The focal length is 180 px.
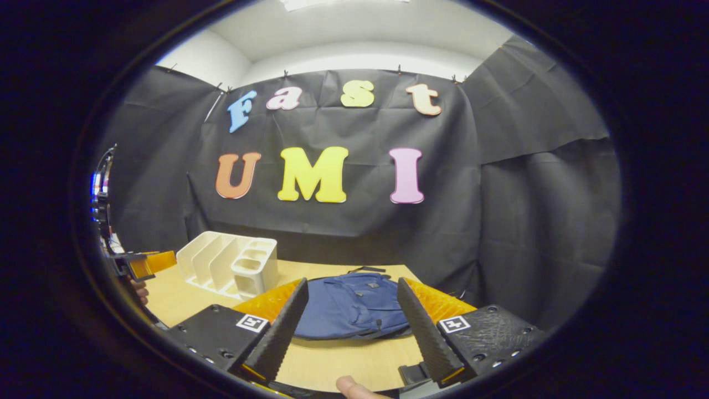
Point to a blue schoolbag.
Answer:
(352,305)

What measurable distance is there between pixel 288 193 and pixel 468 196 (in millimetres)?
898

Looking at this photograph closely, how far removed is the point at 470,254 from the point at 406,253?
345 mm

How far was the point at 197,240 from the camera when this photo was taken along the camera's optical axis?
1.805ft

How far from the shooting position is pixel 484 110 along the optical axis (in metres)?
0.594

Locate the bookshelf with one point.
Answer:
(230, 263)

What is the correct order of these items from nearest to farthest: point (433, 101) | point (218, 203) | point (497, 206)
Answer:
point (497, 206) < point (433, 101) < point (218, 203)

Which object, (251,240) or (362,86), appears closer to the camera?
(251,240)

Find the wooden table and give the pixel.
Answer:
(343, 360)

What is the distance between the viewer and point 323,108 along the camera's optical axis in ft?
2.836

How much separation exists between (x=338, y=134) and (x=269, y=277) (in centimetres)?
82.1

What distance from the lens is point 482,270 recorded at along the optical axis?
2.243 ft

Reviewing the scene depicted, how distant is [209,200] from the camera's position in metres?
0.891

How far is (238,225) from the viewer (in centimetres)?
89.0

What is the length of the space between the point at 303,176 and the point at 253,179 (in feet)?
0.979

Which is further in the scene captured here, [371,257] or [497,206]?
[371,257]

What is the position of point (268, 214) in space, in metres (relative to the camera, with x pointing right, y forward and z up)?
(-0.433, 0.886, 0.014)

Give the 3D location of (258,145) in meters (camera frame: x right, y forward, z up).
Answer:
(-0.537, 0.891, 0.470)

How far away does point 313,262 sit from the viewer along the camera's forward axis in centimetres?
89.9

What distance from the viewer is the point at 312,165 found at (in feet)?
2.867
